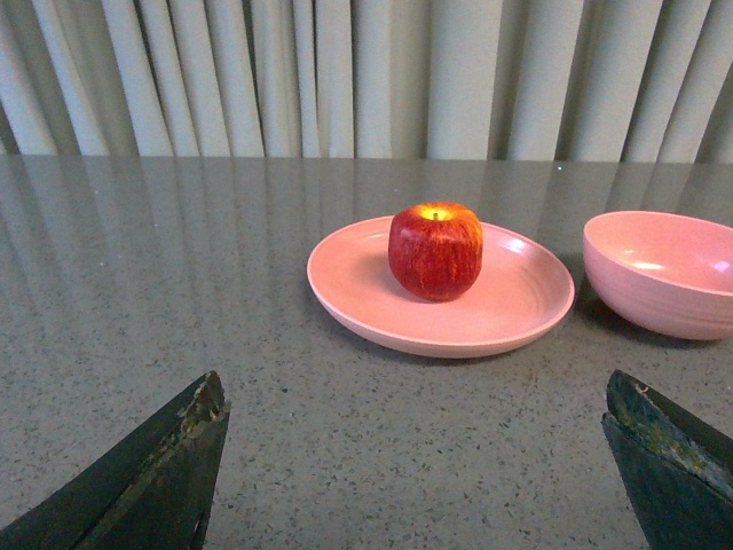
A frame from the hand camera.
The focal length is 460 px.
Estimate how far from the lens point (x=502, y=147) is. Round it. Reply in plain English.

Point (x=502, y=147) sits about 30 inches away.

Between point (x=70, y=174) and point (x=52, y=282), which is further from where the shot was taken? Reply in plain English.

The farther one is point (x=70, y=174).

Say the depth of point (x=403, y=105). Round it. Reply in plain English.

Point (x=403, y=105) sits about 28 inches away.

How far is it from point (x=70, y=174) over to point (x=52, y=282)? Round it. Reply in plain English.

They're about 13 inches apart.

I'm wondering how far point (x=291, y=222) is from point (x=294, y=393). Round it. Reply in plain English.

Just about 10 inches.

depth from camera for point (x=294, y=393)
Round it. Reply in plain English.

It's roughly 10 inches from the lens.

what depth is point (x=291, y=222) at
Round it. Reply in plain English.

Maybe 19 inches.

